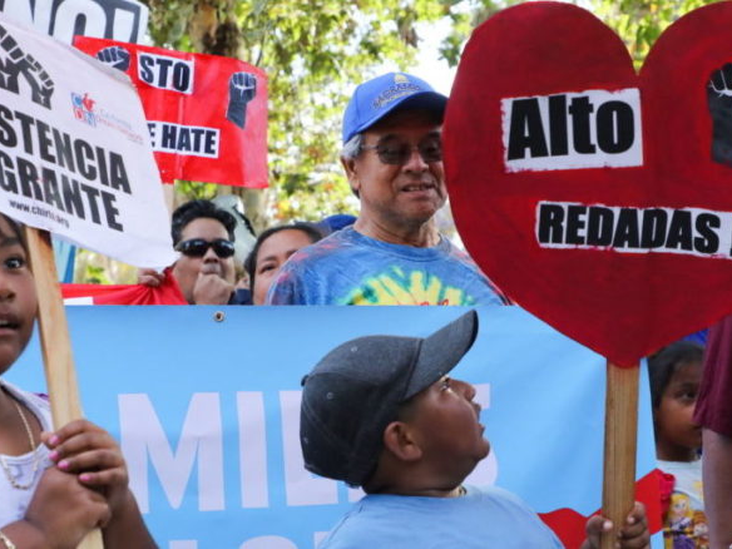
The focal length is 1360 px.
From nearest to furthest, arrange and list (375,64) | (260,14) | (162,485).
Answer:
(162,485)
(260,14)
(375,64)

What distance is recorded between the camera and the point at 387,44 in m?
14.7

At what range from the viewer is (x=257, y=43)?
13280 mm

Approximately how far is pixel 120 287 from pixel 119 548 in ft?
10.9

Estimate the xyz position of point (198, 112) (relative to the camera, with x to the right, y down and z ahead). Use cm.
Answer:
(-83, -80, 677)

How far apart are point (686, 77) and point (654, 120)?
10 centimetres

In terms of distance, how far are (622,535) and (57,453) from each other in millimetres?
982

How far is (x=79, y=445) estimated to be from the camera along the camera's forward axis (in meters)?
2.20

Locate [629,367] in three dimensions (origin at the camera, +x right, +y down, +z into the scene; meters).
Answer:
(0.48, 0.17, 2.45)

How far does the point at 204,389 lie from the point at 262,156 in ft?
12.0

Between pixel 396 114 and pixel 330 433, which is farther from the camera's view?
pixel 396 114

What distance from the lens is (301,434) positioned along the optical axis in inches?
109

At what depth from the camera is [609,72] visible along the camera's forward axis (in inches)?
97.0

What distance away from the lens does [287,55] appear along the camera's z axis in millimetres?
14231

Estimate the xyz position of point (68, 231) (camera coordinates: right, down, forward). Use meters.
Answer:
(-0.52, -0.07, 2.38)

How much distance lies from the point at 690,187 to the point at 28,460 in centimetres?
130

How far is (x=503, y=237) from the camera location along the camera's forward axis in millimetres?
2514

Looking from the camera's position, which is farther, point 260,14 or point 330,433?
point 260,14

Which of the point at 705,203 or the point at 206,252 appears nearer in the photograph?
the point at 705,203

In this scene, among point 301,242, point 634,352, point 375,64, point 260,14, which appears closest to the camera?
point 634,352

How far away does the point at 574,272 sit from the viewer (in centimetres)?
251

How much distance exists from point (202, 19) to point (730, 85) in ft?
34.5

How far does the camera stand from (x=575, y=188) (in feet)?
8.15
